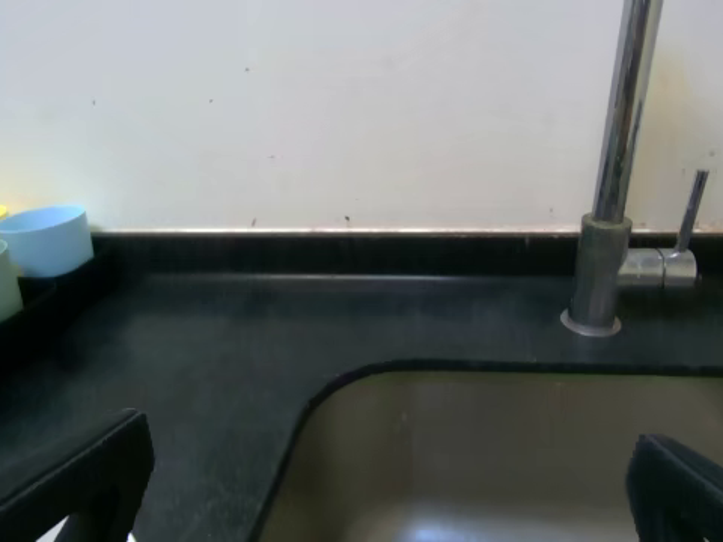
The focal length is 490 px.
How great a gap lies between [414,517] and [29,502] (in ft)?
1.116

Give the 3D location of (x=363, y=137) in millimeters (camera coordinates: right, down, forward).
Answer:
(3, -116, 432)

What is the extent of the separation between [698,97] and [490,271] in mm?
219

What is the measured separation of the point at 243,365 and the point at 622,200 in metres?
0.297

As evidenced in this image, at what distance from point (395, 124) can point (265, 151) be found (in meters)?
0.119

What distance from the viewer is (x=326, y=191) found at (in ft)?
1.500

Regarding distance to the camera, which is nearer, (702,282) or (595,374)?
(595,374)

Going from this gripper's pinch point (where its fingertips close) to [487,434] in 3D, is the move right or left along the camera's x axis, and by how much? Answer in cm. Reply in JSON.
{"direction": "right", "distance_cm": 8.8}

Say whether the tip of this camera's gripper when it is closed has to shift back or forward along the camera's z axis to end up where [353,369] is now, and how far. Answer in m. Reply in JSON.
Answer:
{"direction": "forward", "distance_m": 0.251}

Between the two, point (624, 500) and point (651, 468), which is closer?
point (651, 468)

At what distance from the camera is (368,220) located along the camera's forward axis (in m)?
0.463

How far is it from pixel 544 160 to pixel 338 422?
0.277m

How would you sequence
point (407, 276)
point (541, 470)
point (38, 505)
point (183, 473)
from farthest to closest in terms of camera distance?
point (407, 276)
point (541, 470)
point (183, 473)
point (38, 505)

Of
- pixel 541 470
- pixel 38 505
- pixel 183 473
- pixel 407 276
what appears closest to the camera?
pixel 38 505

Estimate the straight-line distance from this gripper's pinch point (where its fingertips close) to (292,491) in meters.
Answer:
0.215

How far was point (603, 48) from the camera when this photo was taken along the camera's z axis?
0.376m

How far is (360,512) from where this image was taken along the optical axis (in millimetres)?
353

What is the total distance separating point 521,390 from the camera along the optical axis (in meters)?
0.345

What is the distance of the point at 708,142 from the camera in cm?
39.3

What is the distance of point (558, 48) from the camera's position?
0.381m

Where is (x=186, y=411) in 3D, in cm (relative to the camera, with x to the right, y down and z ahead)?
(-11.4, 9.2, 32.8)

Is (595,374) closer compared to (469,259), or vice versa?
(595,374)

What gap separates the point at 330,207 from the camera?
1.519 feet

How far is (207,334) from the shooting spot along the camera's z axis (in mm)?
403

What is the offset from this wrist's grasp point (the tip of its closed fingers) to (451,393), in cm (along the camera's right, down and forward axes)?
(5.9, 5.9, 25.7)

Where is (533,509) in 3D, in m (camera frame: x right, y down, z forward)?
(0.136, 0.189, 0.377)

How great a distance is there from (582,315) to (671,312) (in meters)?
0.081
